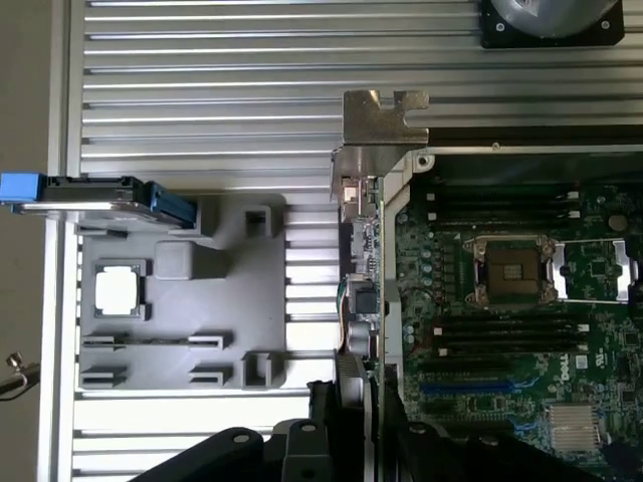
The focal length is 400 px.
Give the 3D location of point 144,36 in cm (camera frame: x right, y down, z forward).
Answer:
(-20.5, -24.3, 45.5)

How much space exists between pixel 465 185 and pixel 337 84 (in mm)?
182

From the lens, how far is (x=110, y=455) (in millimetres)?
421

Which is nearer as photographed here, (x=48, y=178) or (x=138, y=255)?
(x=48, y=178)

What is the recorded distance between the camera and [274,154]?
1.451 ft

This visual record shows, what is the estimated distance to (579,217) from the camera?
0.409m

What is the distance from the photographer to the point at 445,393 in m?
0.403

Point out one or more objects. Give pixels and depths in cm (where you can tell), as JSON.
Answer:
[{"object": "gpu", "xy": [362, 270]}, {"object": "grey parts holder", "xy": [180, 301], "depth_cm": 42.4}, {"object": "motherboard", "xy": [593, 331], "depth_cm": 40.7}]

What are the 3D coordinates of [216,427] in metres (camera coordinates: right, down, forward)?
(-0.111, 0.194, 0.420)

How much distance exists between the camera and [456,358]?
0.405 meters

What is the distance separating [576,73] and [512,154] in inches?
10.78

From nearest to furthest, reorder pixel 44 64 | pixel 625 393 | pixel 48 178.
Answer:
pixel 48 178, pixel 625 393, pixel 44 64

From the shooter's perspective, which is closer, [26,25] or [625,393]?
[625,393]

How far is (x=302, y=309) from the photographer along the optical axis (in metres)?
0.431

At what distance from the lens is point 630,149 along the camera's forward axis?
0.881ft

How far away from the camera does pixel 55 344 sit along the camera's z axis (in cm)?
42.7

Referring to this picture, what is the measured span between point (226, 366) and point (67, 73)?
38.2 centimetres

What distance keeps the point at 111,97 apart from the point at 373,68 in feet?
0.987
